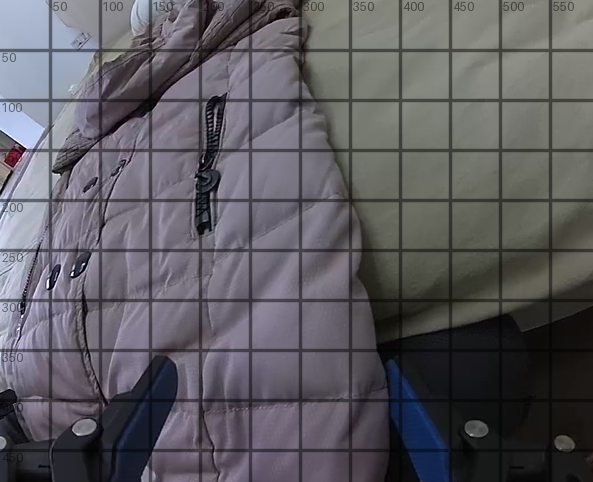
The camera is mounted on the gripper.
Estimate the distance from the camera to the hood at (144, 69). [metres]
0.352
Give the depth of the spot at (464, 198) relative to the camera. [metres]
0.140
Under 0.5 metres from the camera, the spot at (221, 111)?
yes
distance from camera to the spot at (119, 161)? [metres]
0.331
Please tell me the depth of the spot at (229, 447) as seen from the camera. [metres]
0.122
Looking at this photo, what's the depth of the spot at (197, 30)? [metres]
0.353
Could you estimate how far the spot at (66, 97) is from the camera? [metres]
1.946
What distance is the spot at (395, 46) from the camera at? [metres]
0.216
